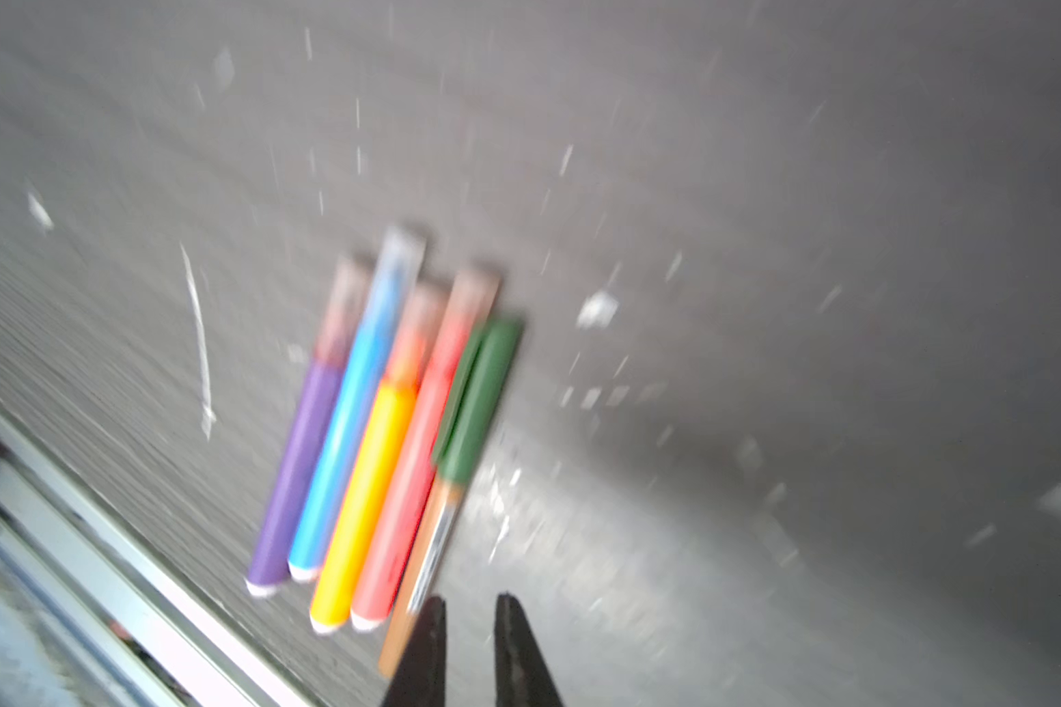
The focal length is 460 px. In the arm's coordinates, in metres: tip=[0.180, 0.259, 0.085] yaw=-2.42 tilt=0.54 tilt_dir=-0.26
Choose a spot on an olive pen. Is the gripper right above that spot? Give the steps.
Olive pen: pixel (492, 347)
Going straight down, the gripper lands at: (551, 502)
Offset right in the image ~ -0.018 m
Offset up in the image ~ 0.052 m
Image right, in the arm's axes = (cos(yaw), sin(yaw)) = (cos(-2.42), sin(-2.42)) = (-0.751, -0.661)
Image up, in the arm's axes = (-sin(yaw), cos(yaw)) = (0.661, -0.751)
Move = offset right * image right + offset up * image up = -0.018 * (-0.751, -0.661) + 0.052 * (0.661, -0.751) = (0.048, -0.027) m
New position = tip + move = (0.180, 0.259) + (0.048, -0.027) = (0.228, 0.232) m
Length of the move = sqrt(0.048**2 + (-0.027)**2) = 0.055 m
Lined up (within 0.02 m)? 0.055 >= 0.02, so no
